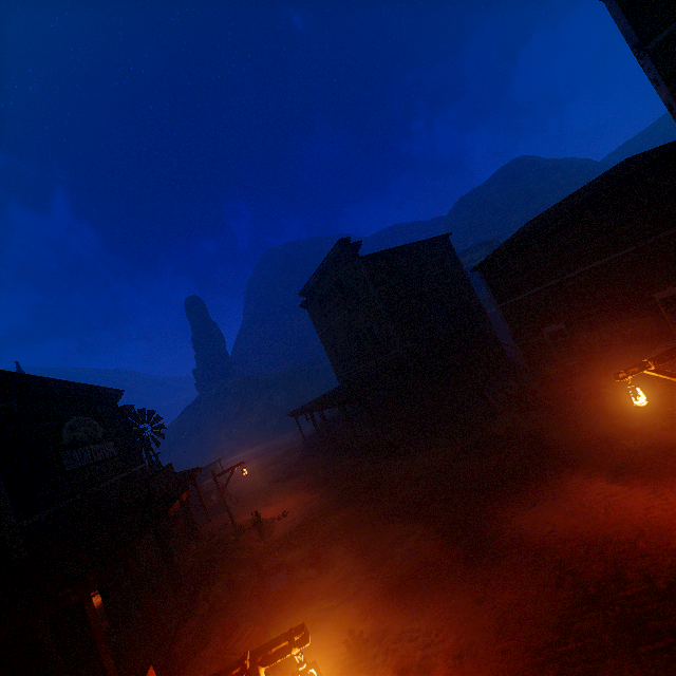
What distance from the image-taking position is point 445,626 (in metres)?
6.47

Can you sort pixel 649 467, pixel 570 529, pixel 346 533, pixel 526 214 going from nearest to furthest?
pixel 570 529, pixel 649 467, pixel 346 533, pixel 526 214

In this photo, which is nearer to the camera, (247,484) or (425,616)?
(425,616)

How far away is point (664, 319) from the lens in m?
11.2

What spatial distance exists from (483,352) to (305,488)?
1246 cm

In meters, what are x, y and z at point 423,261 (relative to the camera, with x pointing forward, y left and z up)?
(23.00, -5.79, 5.21)

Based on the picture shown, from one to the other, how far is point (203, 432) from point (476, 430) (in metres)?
66.4

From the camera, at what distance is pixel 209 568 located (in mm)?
12156

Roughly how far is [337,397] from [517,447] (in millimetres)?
11575

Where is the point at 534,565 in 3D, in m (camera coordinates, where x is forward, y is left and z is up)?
(6.96, -4.06, -4.69)

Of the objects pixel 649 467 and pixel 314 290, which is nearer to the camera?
pixel 649 467

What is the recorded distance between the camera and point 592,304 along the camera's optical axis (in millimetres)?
12812

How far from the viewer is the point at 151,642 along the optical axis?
27.8 ft

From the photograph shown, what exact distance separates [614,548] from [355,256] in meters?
17.7

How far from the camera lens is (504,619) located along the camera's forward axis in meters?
6.10

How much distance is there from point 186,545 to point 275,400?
155ft

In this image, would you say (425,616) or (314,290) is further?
(314,290)

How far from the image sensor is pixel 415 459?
1605 centimetres

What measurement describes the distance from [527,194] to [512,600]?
89.1 metres

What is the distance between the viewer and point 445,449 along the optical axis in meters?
15.8

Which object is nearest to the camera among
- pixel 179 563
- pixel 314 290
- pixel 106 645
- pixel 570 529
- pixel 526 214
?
pixel 106 645

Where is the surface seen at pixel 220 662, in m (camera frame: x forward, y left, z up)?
(6.95, 2.42, -6.68)

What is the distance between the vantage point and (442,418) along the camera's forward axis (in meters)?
20.3
